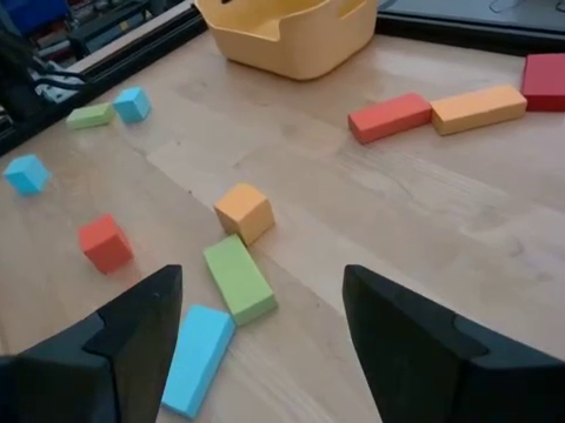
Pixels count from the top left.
1. To bring the orange cube located at (x=246, y=212) into the middle of the view after focusing on the red cube located at (x=104, y=242), should I tell the operator to pan right or left?
right
2. Should a rope on the red cube located at (x=104, y=242) be pulled leftwards to centre it in the frame?
no
